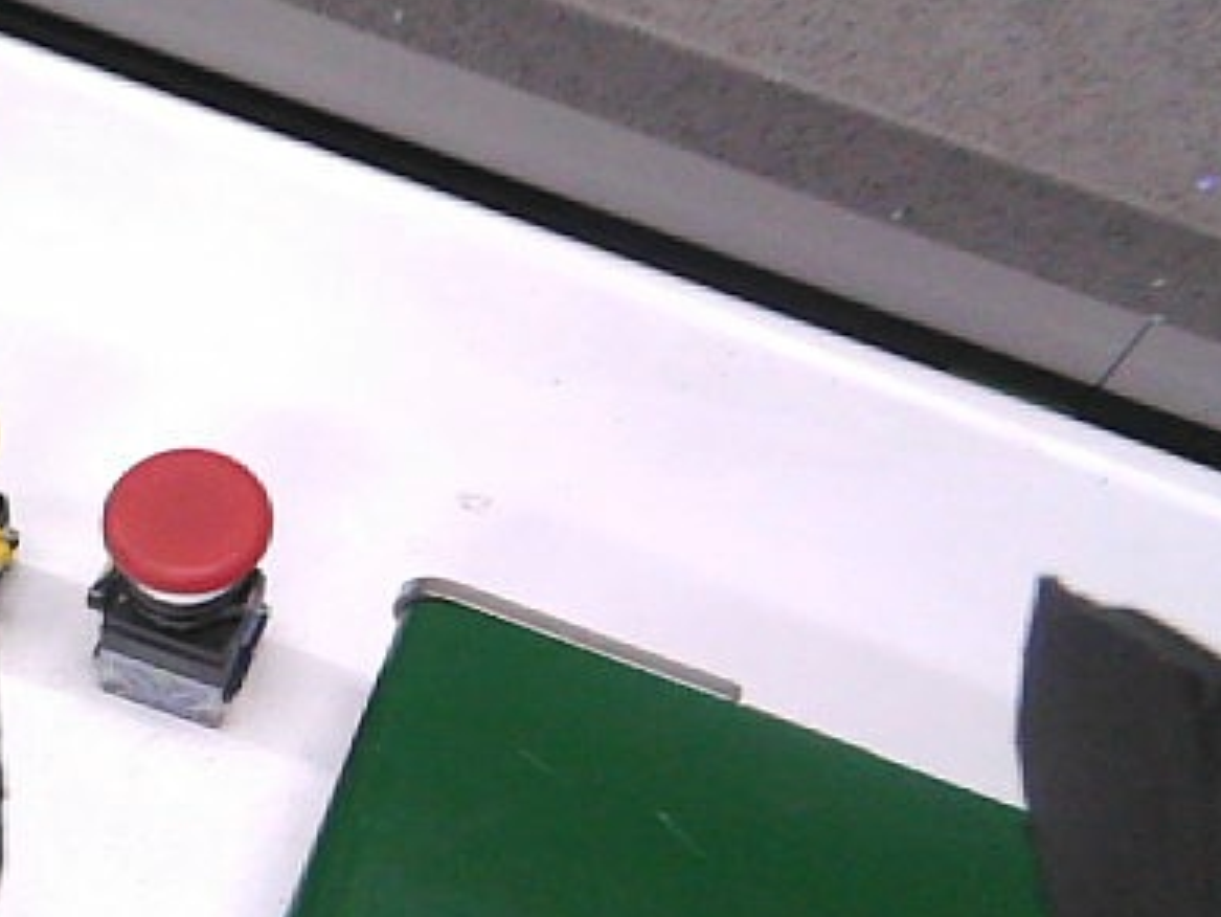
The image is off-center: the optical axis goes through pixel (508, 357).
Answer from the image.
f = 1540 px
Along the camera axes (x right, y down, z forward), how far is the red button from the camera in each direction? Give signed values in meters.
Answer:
-0.073, 0.038, 0.350
